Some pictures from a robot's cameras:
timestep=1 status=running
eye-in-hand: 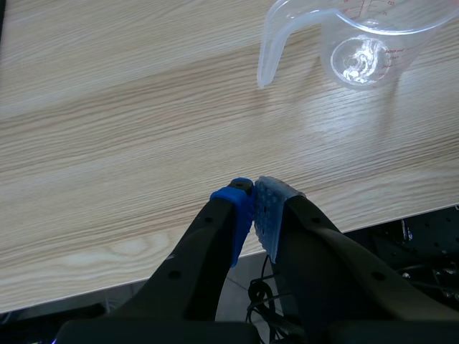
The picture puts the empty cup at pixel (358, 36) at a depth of eighteen centimetres.
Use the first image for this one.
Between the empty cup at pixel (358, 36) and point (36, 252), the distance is thirty-two centimetres.
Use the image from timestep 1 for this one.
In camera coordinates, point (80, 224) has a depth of twenty-six centimetres.
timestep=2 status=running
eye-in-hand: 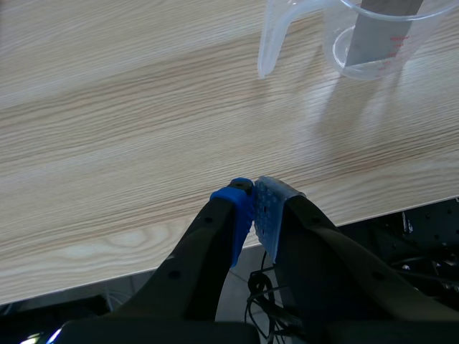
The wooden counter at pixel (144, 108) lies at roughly twenty-eight centimetres from the camera.
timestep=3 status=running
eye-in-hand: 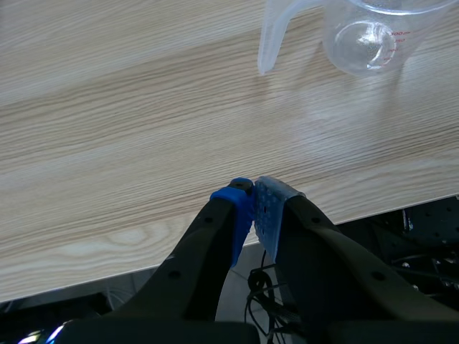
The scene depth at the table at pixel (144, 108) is twenty-eight centimetres.
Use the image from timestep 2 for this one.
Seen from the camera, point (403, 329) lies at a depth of four centimetres.
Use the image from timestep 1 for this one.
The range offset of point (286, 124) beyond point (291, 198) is sixteen centimetres.
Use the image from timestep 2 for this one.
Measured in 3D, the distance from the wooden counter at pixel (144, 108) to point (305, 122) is sixteen centimetres.
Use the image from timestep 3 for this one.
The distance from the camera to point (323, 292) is seven centimetres.
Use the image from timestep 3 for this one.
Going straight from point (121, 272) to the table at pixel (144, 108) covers fifteen centimetres.
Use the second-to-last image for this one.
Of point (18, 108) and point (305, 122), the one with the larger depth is point (18, 108).
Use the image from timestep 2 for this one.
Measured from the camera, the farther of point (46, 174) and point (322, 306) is point (46, 174).
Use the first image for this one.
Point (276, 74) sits twenty-seven centimetres from the camera.
